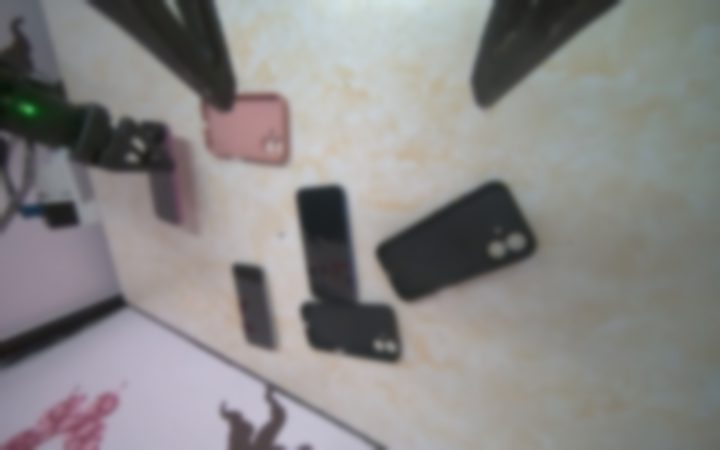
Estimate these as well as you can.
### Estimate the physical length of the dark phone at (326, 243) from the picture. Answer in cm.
about 14.6 cm

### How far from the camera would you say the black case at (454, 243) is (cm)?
about 26.0 cm

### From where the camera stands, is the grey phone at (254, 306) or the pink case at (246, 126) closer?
the pink case

